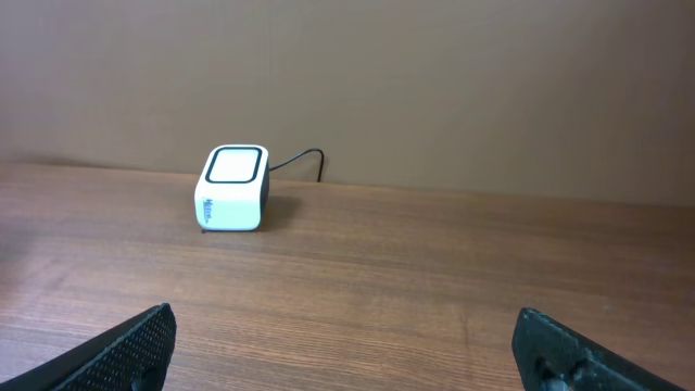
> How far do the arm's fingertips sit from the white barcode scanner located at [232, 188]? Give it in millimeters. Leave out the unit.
416
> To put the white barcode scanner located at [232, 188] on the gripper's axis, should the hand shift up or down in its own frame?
down
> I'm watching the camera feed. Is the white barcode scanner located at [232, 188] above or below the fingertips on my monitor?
above
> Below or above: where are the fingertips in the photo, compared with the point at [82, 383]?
above
